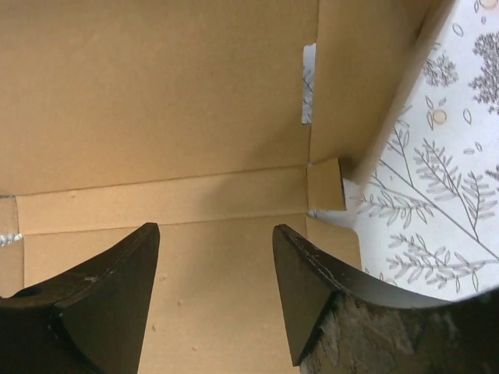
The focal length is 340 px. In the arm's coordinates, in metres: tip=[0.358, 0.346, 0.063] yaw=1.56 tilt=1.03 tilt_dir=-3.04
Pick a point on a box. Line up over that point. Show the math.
Box: at (107, 111)
Where the gripper would land: (234, 233)
Gap right in the image ≈ -0.044 m
Gap up in the image ≈ 0.053 m
Image right, in the arm's axes = (cos(yaw), sin(yaw)) = (cos(1.56), sin(1.56)) = (0.011, 1.000)
Image up, in the arm's axes = (-sin(yaw), cos(yaw)) = (-1.000, 0.011)
Move = gap right × image right + gap up × image up = -0.044 × (0.011, 1.000) + 0.053 × (-1.000, 0.011) = (-0.053, -0.043) m
Goal = tip + move = (0.358, 0.346) + (-0.053, -0.043) = (0.305, 0.303) m
Length of the move = √((-0.053)² + (-0.043)²) = 0.068 m
Already lined up (within 0.02 m)? 0.068 ≥ 0.02, so no
